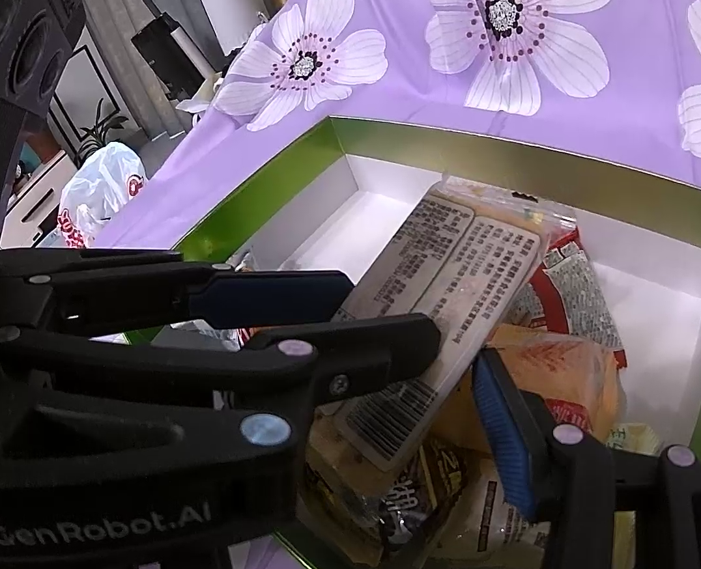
What's the camera's distance to the white plastic bag at (101, 200)? Give it in m. Tell me briefly.
Answer: Maybe 0.692 meters.
Could you estimate how far the spot at (64, 218) is from the camera? Give it in m. Tell me briefly.
Answer: Depth: 0.679 meters.
What's the distance from my viewpoint to the spot at (172, 40)? Give it in m. Tell me briefly.
Answer: Maybe 1.019 meters.
Which is the more faraway one, the spot at (356, 111) or the spot at (434, 178)? Tell me briefly.
Answer: The spot at (356, 111) is the more distant one.
How far does the white plastic bag at (101, 200) sit from the spot at (172, 40)? Give it in m. Tell me briefly.
Answer: approx 0.691 meters
What distance separates the spot at (613, 415) from the camera? Give it in m. Tell me briefly.
Answer: Roughly 0.127 meters.
